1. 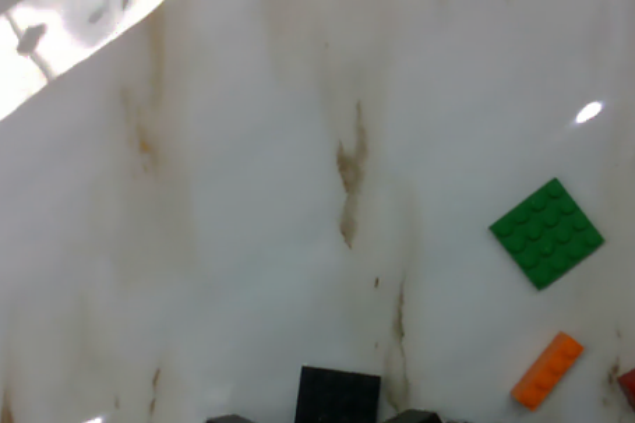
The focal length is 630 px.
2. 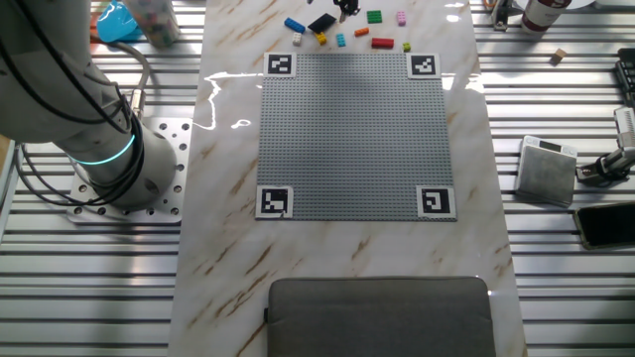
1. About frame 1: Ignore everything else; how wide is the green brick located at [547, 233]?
3.2 centimetres
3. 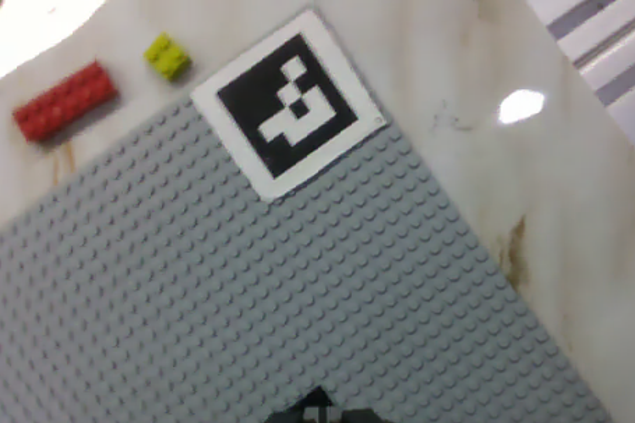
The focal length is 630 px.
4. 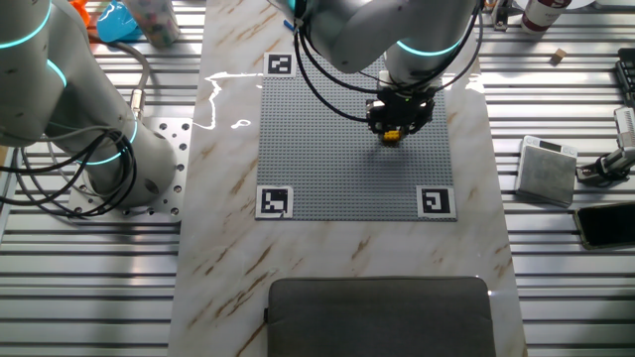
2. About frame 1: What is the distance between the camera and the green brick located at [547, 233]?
24.6 centimetres
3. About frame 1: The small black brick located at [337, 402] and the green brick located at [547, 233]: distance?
10.5 centimetres
